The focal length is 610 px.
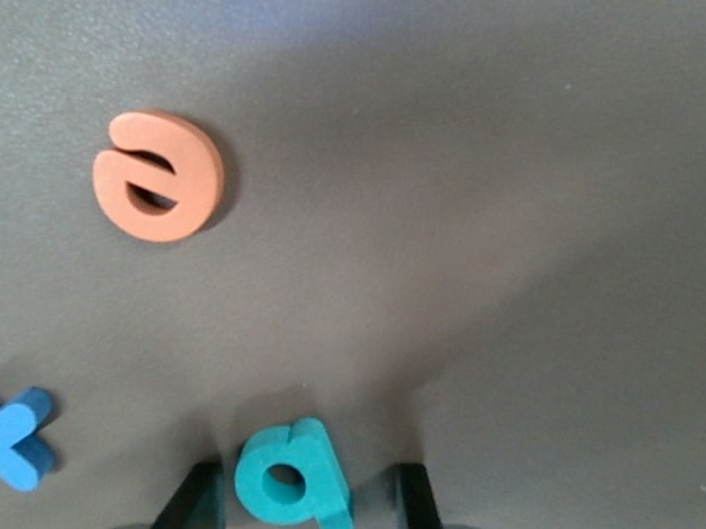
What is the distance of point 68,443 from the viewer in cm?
14.9

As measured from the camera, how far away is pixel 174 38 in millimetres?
122

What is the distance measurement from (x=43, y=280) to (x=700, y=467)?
0.550ft

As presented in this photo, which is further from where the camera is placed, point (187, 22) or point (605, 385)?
point (605, 385)

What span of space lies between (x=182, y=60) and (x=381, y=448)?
0.331 feet

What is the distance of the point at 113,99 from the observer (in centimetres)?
12.5

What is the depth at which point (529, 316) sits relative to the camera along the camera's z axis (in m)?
0.141

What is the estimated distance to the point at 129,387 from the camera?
145 millimetres

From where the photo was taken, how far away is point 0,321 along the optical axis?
0.139m

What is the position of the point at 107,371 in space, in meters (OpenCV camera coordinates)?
(-0.059, 0.026, 0.143)

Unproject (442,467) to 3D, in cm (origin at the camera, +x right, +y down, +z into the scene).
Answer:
(2.3, 5.2, 15.3)

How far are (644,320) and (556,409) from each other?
0.098 feet

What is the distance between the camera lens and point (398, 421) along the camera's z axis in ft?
0.487

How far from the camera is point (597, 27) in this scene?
122 millimetres

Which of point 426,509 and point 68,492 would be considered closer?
point 426,509

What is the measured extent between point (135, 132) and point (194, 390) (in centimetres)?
6.2

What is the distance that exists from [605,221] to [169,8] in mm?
102

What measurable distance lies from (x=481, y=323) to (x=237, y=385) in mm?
60

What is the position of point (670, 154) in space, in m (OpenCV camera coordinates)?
(0.068, -0.024, 0.130)

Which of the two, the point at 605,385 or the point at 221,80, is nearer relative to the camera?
the point at 221,80

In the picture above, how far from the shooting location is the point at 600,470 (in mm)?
154
